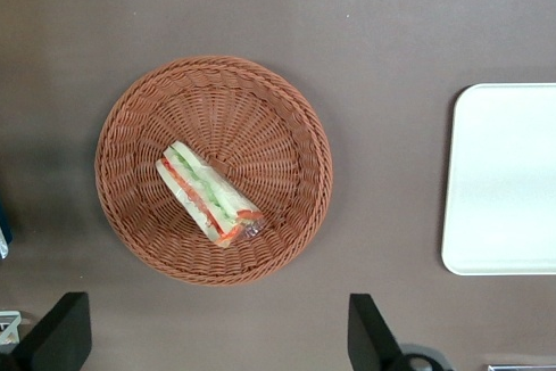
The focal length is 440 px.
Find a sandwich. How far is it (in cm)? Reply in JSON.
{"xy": [208, 197], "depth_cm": 50.3}
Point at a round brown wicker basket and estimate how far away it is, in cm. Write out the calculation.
Location: (275, 107)
Edge pixels: (96, 170), (331, 170)
Span in pixels = 331 - 96 = 235 px
Actual span ≈ 28.8 cm
Distance from the camera = focal length * actual span / span in pixels = 440 * 28.8 / 235 = 53.9 cm
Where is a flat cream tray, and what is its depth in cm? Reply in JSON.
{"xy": [537, 180], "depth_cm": 58.9}
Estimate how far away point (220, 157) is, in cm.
57.6
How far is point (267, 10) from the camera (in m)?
0.549
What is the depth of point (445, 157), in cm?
58.6
